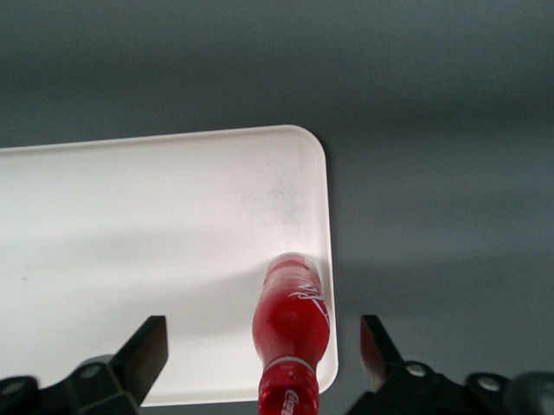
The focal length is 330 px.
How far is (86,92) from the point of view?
31.4 cm

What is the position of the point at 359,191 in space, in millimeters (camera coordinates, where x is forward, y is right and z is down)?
(319, 75, -16)

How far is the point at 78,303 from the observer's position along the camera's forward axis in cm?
33.5

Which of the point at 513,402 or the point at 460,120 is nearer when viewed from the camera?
the point at 513,402

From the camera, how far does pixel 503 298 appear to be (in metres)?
0.327

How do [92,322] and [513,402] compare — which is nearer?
[513,402]

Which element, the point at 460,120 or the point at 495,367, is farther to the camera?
the point at 495,367

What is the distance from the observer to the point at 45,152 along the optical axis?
320mm

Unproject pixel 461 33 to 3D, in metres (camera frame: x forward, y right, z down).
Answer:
(0.304, 0.166, -0.161)

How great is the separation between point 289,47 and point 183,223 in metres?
0.194

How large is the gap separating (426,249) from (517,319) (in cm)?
11.8

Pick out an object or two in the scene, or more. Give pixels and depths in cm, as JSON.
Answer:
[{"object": "pale cream-pink flat tray", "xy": [130, 251], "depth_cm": 32.9}, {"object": "small red coke bottle", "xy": [292, 334], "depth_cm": 18.9}]

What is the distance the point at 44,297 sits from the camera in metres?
0.335

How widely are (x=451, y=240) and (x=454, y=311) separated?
72 mm

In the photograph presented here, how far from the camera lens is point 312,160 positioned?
1.032 feet

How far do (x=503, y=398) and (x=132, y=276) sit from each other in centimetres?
32.2

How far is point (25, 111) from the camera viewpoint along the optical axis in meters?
0.317

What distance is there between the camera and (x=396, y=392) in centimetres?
8.4
